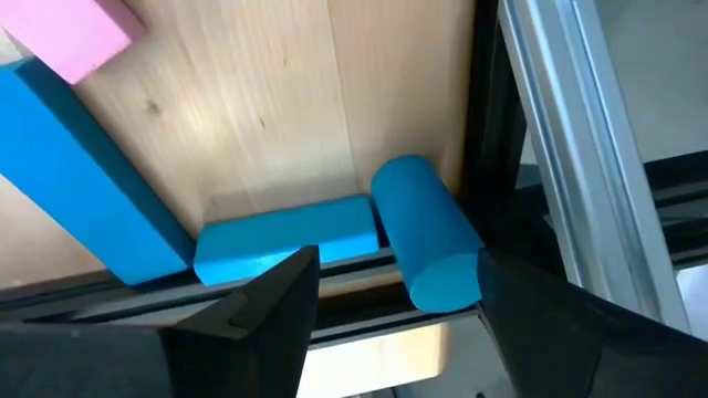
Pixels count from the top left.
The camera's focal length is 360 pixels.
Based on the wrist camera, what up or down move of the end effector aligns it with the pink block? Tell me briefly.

Looks like 7 cm up.

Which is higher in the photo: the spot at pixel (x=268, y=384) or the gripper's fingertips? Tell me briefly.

In the photo, the gripper's fingertips appear higher than the spot at pixel (x=268, y=384).

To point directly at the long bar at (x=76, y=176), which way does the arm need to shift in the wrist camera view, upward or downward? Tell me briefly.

Up.

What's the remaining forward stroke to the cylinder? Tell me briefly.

2 cm in the pointing direction.

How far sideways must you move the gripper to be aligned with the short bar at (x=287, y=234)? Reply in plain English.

Roughly 4 cm to the left for the short bar at (x=287, y=234).

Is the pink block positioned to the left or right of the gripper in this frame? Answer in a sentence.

That's left.

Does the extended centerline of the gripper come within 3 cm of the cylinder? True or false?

True

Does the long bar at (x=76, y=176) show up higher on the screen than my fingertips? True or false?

True.

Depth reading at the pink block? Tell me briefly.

Looks like 10 cm.

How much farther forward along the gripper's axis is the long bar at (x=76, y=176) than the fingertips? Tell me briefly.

2 cm.

